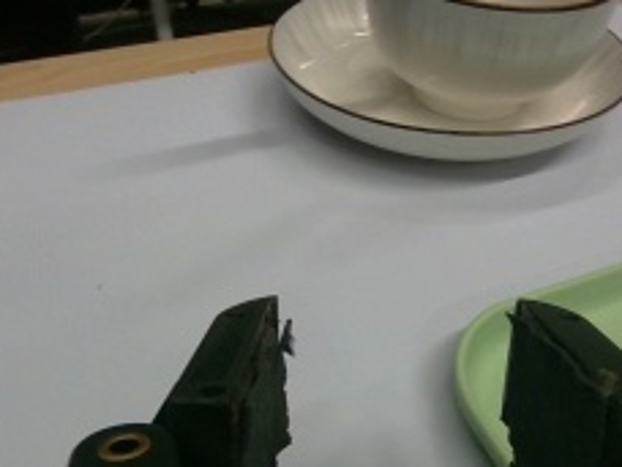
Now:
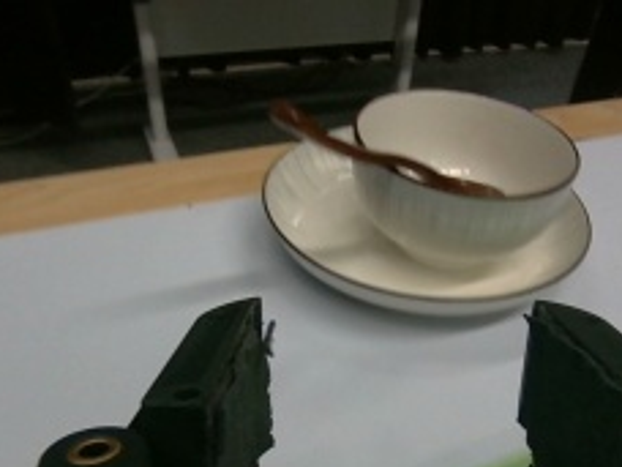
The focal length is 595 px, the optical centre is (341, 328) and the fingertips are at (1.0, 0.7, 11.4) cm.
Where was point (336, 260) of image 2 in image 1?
[352, 113]
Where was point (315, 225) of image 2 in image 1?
[327, 80]
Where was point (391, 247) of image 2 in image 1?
[415, 102]
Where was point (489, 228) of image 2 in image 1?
[521, 56]
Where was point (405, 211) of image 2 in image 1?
[426, 41]
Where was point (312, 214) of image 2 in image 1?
[324, 70]
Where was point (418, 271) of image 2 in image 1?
[443, 124]
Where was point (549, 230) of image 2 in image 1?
[588, 62]
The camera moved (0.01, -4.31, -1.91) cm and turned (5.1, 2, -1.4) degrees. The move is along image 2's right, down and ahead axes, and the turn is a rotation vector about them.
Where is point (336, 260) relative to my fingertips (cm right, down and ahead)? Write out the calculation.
Match in image 1: (352, 113)
Lens distortion: small
With the camera's turn undone = (352, 113) rotated by (-5.1, -2, 1.4) degrees = (336, 171)
Shift in y = 171 - 260 = -89 px
Pixels from centre = 171 - 328 = -157 px
Depth = (focal length · move down - pixels from centre · move ahead) / shift = (595 · (-4.31) - (-157) · (-1.91)) / (-89) = (-2564.45 - 299.87) / (-89) = -2864.32 / (-89) = 32.2 cm
Right of the camera = (x - centre x) · depth / focal length = (336 - 341) · 32.2 / 595 = -0.3 cm
Down from the camera = (y - centre y) · depth / focal length = (260 - 328) · 32.2 / 595 = -3.7 cm
Offset = (right, down, depth) - fingertips = (-0.3, -3.7, 32.2) - (1.0, 0.7, 11.4) = (-1.3, -4.4, 20.8) cm
Between the fingers? no
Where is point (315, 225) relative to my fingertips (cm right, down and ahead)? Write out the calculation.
Match in image 1: (327, 80)
Lens distortion: small
With the camera's turn undone = (327, 80) rotated by (-5.1, -2, 1.4) degrees = (312, 139)
Shift in y = 139 - 225 = -86 px
Pixels from centre = 139 - 328 = -189 px
Depth = (focal length · move down - pixels from centre · move ahead) / shift = (595 · (-4.31) - (-189) · (-1.91)) / (-86) = (-2564.45 - 360.99) / (-86) = -2925.44 / (-86) = 34.0 cm
Right of the camera = (x - centre x) · depth / focal length = (315 - 341) · 34.0 / 595 = -1.5 cm
Down from the camera = (y - centre y) · depth / focal length = (225 - 328) · 34.0 / 595 = -5.9 cm
Offset = (right, down, depth) - fingertips = (-1.5, -5.9, 34.0) - (1.0, 0.7, 11.4) = (-2.5, -6.6, 22.6) cm
Between the fingers? no
